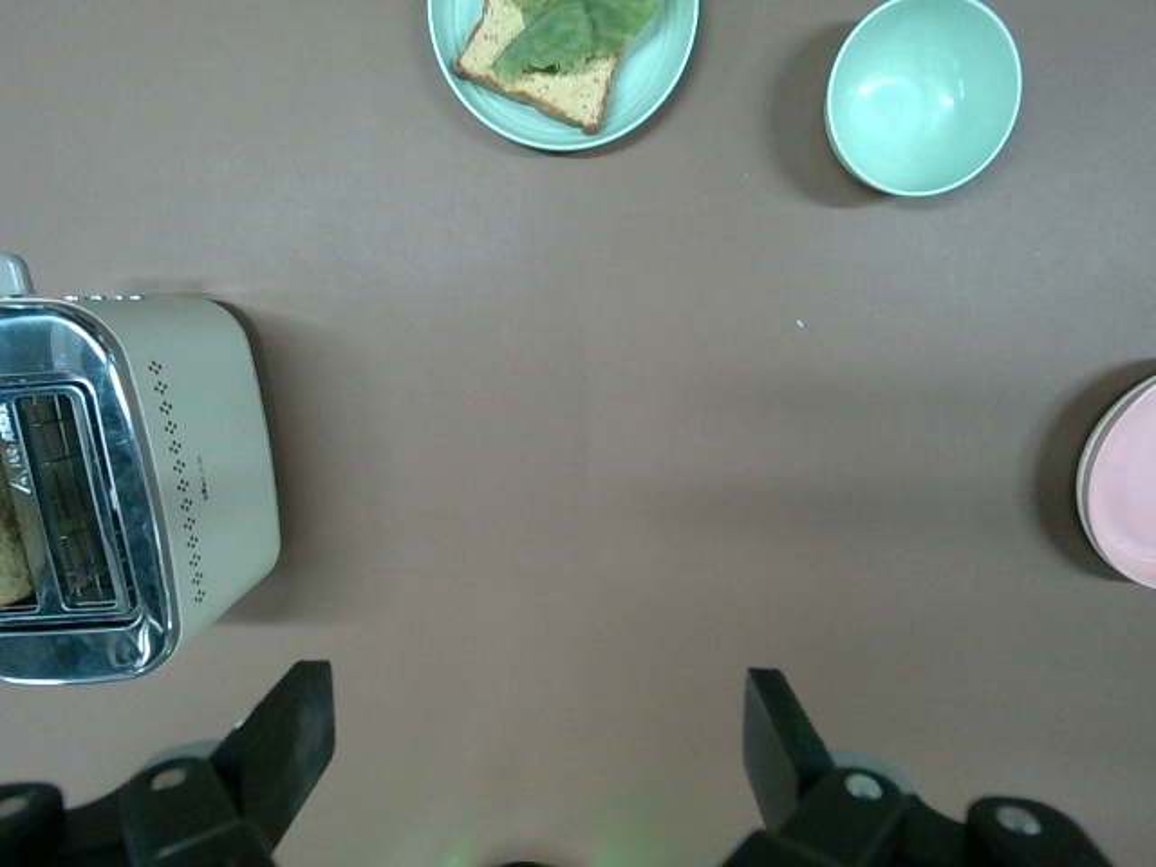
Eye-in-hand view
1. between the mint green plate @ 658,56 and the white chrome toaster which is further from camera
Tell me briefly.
The mint green plate is further away.
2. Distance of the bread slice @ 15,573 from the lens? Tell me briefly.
Depth: 44.5 centimetres.
